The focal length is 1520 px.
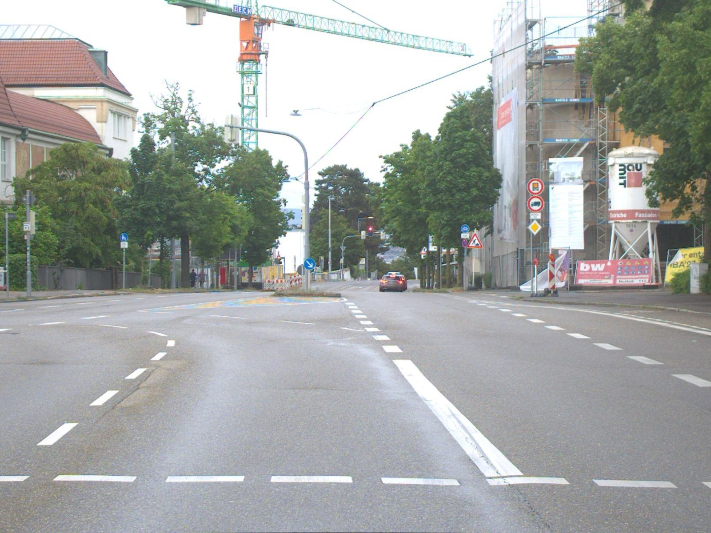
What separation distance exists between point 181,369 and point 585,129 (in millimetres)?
60033

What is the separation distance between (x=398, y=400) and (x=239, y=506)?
646cm

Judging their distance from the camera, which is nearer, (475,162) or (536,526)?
(536,526)

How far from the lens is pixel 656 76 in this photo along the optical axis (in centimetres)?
4912

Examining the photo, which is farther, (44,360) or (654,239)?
(654,239)

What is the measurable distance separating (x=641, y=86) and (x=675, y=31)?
2.97 meters

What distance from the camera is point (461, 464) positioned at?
10688 mm

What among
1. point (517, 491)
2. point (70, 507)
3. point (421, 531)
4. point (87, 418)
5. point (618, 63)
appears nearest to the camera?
point (421, 531)

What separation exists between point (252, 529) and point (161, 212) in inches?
2766

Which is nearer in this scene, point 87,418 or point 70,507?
point 70,507

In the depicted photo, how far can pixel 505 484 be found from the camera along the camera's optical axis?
32.6 ft

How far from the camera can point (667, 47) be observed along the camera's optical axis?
46416mm

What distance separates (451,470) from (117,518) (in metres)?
2.96

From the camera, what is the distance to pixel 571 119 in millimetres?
77292

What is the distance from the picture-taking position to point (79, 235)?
7859 centimetres

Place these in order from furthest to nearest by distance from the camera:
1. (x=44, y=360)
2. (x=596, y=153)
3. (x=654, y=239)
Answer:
(x=596, y=153)
(x=654, y=239)
(x=44, y=360)

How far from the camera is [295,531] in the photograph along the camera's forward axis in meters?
8.10

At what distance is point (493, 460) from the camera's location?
36.2ft

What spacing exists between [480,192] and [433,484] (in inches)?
2616

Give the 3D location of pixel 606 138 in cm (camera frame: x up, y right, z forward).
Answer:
(625, 1234, 7518)

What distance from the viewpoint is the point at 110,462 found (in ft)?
35.0

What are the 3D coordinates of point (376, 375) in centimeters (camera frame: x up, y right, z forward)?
(-132, 25, 1851)

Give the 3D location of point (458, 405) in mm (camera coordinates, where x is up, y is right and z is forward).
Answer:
(-1333, 997, 14759)
